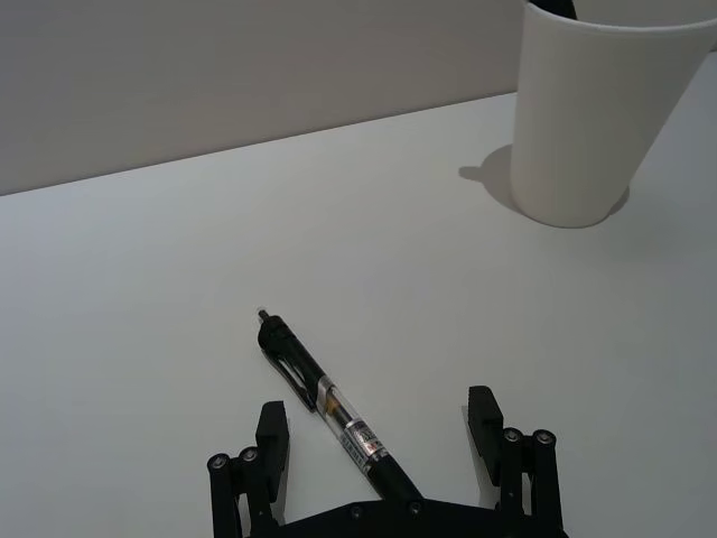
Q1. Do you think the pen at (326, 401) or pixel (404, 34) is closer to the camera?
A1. pen at (326, 401)

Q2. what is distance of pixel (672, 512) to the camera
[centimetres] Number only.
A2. 16.2

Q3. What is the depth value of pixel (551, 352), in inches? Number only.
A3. 8.3

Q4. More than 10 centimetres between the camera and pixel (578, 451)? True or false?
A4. True.

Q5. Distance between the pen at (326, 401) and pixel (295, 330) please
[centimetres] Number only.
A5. 4.8

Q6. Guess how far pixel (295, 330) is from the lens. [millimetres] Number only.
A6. 226

